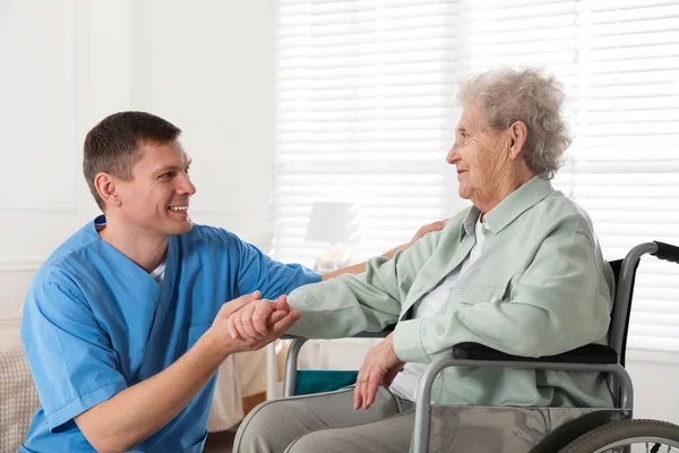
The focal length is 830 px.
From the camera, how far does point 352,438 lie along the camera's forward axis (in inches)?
59.1

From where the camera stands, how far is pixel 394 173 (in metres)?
3.80

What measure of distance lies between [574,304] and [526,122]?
422 millimetres

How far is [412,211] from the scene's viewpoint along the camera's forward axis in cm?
379

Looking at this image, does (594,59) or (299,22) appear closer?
(594,59)

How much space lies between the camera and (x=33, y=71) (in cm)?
398

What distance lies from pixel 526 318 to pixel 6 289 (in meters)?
3.09

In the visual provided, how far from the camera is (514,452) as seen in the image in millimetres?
1449

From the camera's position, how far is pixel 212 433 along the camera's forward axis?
3.41 meters

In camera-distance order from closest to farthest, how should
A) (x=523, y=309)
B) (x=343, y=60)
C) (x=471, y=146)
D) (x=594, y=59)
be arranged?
(x=523, y=309)
(x=471, y=146)
(x=594, y=59)
(x=343, y=60)

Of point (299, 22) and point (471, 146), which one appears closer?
point (471, 146)

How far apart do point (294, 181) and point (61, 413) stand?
8.28 feet

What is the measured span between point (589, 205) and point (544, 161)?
1.78 m

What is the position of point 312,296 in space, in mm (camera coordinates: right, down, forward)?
(-58, 152, 1809)

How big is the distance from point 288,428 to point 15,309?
240 cm

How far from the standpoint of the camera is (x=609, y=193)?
3.34 meters

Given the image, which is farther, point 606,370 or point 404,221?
point 404,221

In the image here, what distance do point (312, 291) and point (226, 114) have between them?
2.47 metres

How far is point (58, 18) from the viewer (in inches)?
158

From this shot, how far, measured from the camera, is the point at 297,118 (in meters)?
3.99

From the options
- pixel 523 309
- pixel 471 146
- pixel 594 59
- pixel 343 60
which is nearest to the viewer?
pixel 523 309

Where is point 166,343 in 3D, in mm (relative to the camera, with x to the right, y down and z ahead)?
(-377, 256, 1805)

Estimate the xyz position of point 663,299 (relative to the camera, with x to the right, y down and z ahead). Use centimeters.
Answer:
(127, 29, 323)
